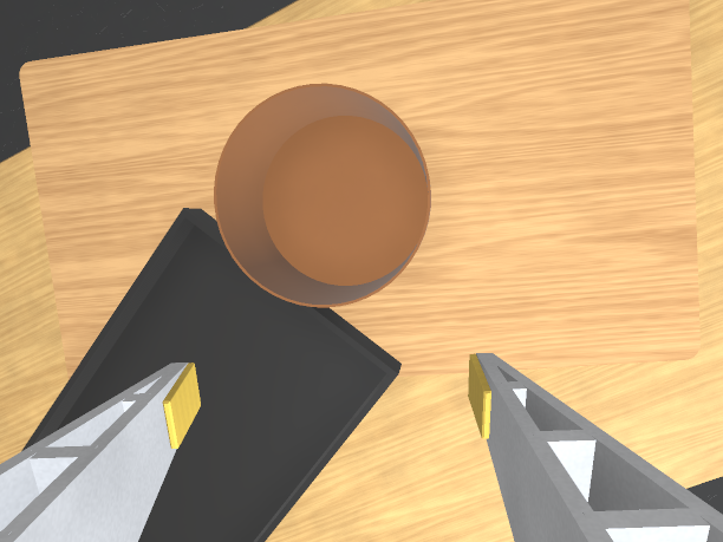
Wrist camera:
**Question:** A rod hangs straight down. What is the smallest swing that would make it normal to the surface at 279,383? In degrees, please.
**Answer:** 0

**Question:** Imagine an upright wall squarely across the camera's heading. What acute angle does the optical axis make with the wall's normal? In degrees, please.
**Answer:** 80

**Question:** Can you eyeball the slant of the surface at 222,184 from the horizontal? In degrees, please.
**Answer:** 88

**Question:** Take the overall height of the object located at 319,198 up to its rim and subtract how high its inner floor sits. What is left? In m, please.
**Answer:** 0.104

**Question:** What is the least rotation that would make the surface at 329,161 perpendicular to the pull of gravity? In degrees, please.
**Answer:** 0

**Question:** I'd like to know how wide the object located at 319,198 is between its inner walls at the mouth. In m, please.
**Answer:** 0.171

